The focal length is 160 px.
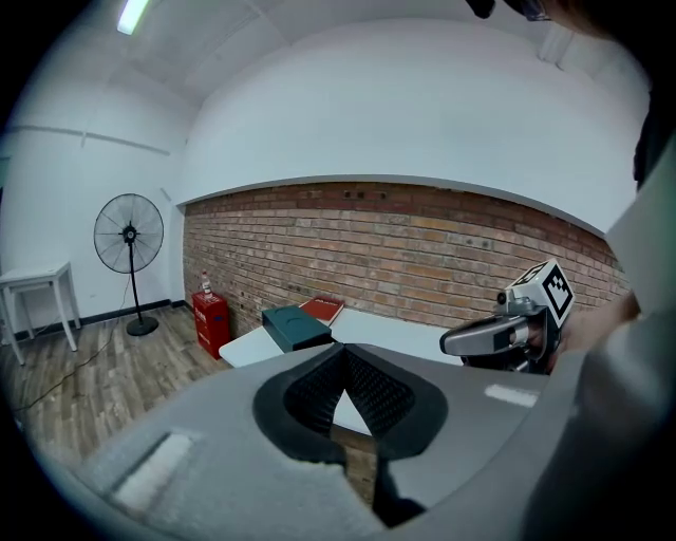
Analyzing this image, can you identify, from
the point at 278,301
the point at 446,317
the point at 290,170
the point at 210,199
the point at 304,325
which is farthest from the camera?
the point at 210,199

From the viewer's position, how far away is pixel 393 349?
536 millimetres

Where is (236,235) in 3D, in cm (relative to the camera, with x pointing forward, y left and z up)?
(118.9, 87.5, 27.3)

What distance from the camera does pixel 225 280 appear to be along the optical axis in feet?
4.249

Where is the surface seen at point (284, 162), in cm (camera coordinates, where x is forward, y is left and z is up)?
(79.5, 32.0, 60.8)

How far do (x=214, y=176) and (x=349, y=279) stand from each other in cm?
143.6

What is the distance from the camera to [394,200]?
75.1cm

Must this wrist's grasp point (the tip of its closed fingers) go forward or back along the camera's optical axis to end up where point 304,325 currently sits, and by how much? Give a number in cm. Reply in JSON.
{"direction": "forward", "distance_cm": 40.8}

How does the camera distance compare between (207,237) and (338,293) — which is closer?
(338,293)

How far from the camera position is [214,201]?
1300 mm

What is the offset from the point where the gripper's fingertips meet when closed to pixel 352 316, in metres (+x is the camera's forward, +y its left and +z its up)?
(0.681, -0.053, -0.196)

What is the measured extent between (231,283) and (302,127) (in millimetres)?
1324

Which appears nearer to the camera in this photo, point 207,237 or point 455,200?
point 455,200

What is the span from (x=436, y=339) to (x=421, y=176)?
0.704 meters

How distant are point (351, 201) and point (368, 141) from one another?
316 millimetres

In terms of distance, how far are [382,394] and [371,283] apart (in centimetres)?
77.8

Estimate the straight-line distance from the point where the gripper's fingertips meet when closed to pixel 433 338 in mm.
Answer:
698

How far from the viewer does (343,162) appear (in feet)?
2.233

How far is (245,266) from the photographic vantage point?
45.98 inches

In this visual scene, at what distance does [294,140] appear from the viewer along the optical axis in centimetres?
76.3

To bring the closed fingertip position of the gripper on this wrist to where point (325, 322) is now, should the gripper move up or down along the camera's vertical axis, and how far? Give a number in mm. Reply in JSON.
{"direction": "down", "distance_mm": 182}

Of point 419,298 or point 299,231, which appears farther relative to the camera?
point 299,231

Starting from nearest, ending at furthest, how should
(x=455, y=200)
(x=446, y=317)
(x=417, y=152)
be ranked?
(x=417, y=152) → (x=455, y=200) → (x=446, y=317)

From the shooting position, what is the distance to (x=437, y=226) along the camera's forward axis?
69.0cm

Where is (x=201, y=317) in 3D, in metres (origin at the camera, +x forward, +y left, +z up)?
(1.103, 1.216, -0.438)

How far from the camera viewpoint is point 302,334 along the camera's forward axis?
467 mm

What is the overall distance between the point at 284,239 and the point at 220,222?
85.5 centimetres
